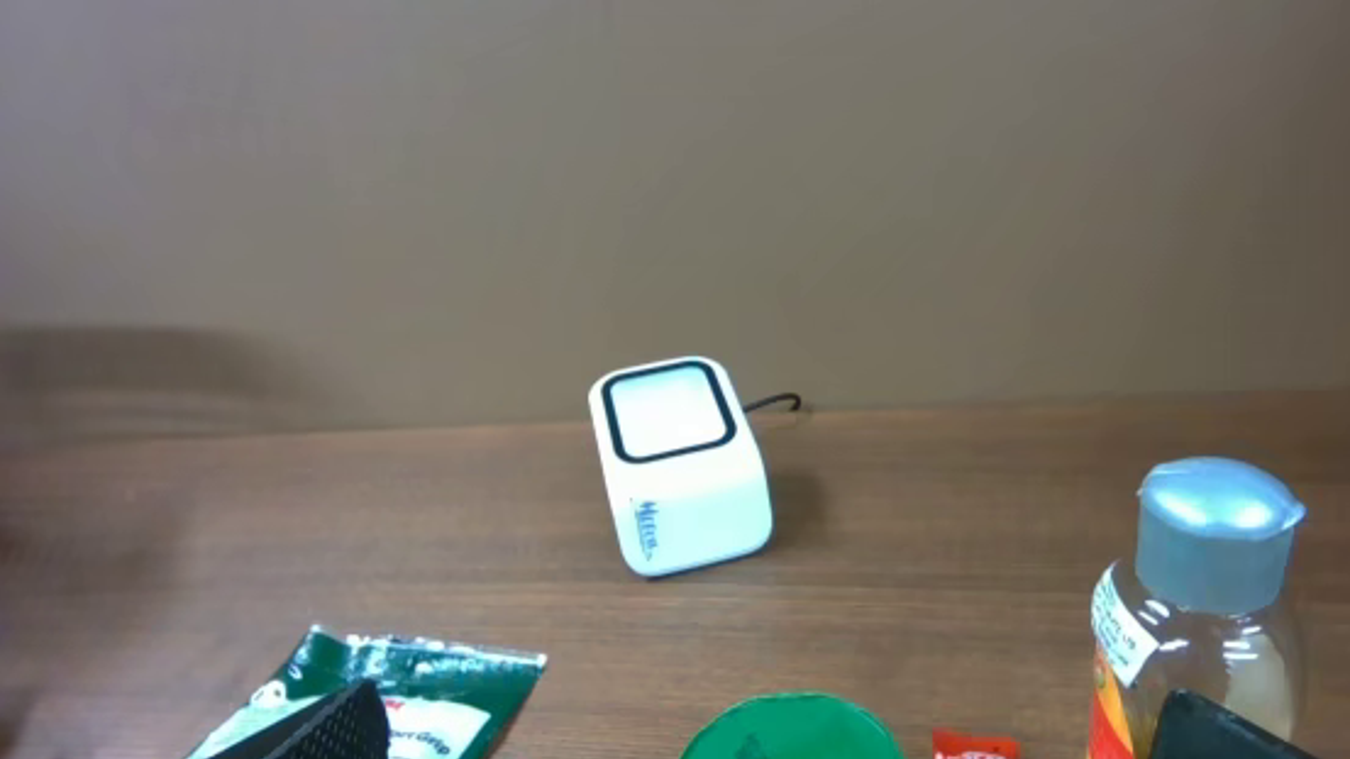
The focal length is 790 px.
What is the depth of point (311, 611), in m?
0.465
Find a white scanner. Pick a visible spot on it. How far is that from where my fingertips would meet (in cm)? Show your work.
Where the fingertips would meet: at (766, 728), depth: about 9.5 cm
White scanner: at (670, 425), depth: about 46.6 cm
Ahead = object depth - fingertip depth = 46.6 - 9.5 = 37.1 cm
Right of the fingertips: about -5.8 cm
Down from the fingertips: about -4.2 cm
Distance = sqrt(ahead^2 + right^2 + down^2) = sqrt(37.1^2 + (-5.8)^2 + (-4.2)^2) = 37.8 cm
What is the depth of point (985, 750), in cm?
29.4
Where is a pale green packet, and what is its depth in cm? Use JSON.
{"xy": [452, 687], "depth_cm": 38.4}
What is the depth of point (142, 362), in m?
0.732
